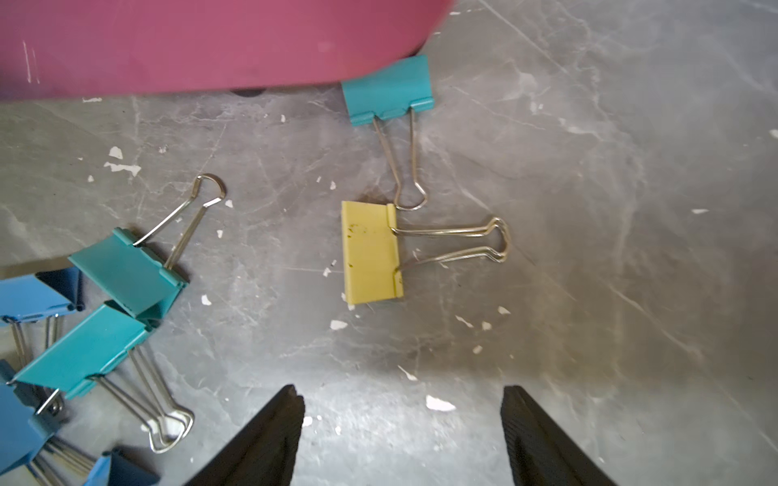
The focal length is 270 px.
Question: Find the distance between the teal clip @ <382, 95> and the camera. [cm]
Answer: The depth is 15.9 cm.

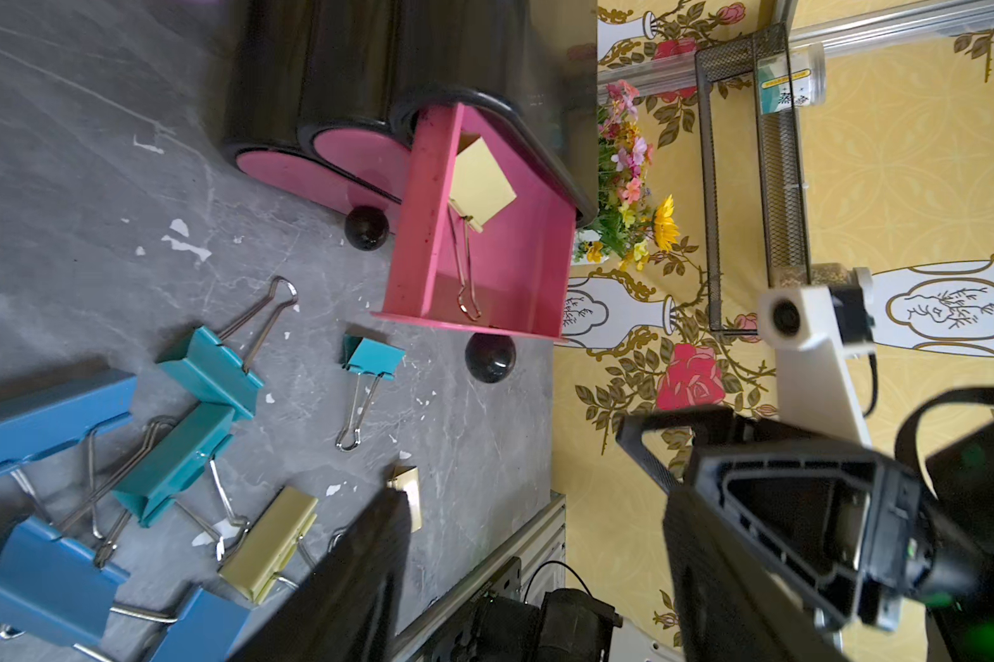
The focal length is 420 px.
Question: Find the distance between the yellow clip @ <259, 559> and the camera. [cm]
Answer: The depth is 24.0 cm.

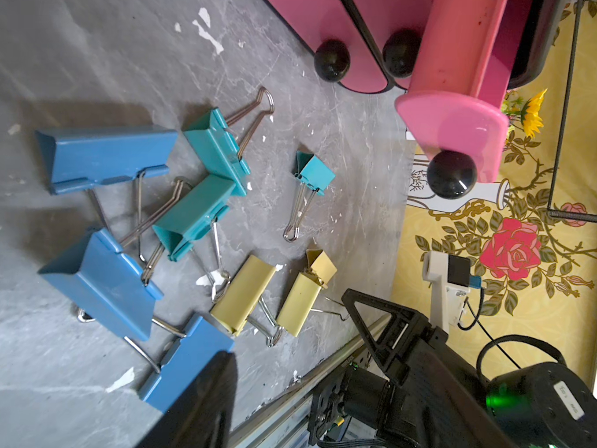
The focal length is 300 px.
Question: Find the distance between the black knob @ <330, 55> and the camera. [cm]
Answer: The depth is 23.8 cm.

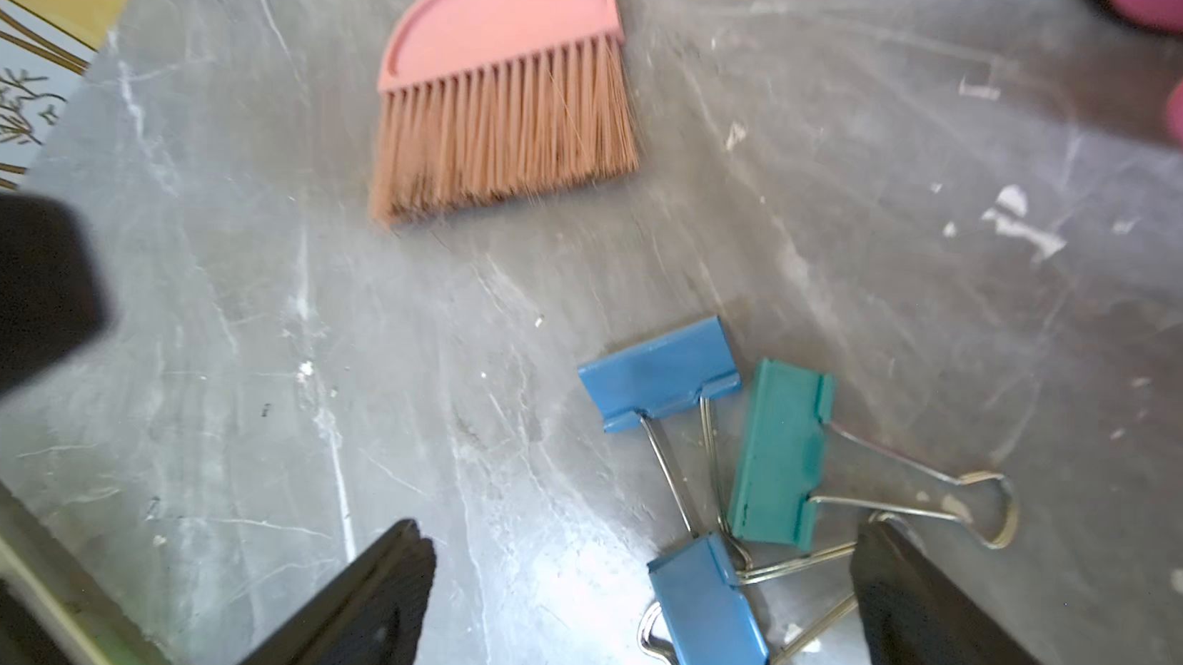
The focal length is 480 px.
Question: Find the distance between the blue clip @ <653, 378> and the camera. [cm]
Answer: The depth is 16.8 cm.

